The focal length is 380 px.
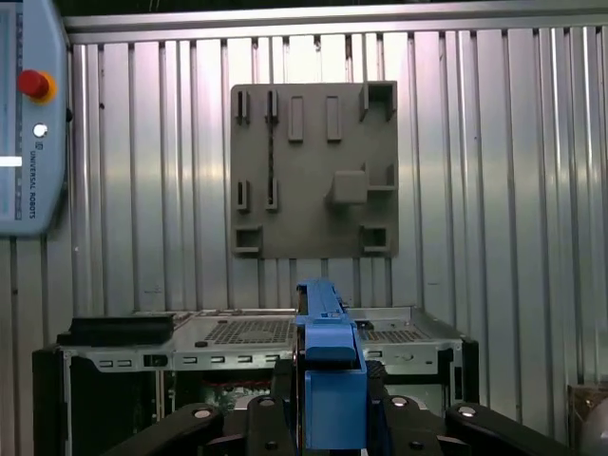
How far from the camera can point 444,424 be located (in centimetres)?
10.9

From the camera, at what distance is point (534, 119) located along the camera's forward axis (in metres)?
0.476

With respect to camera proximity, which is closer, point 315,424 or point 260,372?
point 315,424

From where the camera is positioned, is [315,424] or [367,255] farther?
[367,255]

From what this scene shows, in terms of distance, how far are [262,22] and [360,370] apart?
1.566 feet

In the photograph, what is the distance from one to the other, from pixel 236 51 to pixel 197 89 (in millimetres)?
70

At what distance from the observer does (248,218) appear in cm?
46.9

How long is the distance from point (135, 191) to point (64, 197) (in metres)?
0.092

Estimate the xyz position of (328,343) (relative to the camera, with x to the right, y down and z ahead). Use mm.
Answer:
(9, 38, 130)

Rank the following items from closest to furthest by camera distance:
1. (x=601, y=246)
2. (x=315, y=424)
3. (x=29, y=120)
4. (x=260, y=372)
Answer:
(x=315, y=424), (x=260, y=372), (x=29, y=120), (x=601, y=246)

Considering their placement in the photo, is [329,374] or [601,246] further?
[601,246]

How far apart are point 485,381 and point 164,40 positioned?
23.53 inches

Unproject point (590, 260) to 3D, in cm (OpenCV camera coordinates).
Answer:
(36.5, 3.6, 47.2)

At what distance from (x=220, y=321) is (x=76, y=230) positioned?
0.777 ft

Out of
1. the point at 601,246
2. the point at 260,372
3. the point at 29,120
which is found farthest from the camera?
the point at 601,246

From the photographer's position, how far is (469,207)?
474 mm

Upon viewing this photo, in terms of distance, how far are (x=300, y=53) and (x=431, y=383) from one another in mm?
407

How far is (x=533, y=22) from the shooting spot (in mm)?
476

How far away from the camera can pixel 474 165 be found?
0.477m

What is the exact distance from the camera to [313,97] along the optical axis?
46.7 cm

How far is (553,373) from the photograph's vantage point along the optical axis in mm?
470

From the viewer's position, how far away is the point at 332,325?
0.462 feet

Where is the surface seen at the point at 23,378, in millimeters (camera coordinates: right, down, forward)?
(-357, 188, 478)
